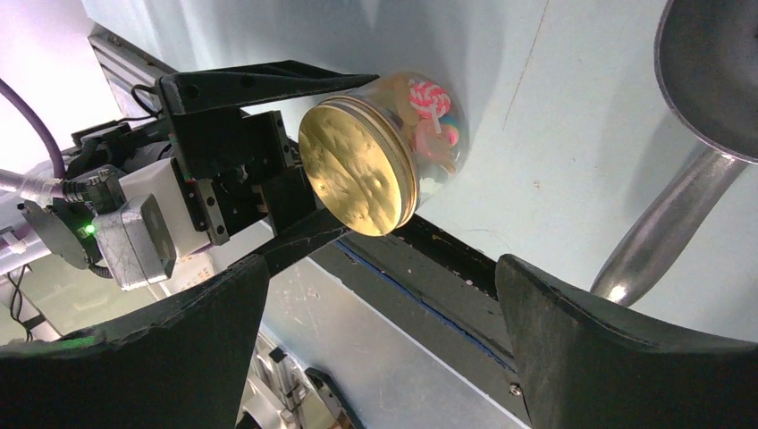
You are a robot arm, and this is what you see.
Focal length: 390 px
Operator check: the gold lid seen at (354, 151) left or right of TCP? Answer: Left.
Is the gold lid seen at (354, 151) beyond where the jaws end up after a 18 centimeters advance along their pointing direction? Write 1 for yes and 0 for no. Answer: 0
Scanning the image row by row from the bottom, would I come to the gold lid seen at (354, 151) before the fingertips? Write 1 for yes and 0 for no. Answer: 0.
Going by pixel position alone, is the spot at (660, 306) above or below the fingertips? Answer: Below.
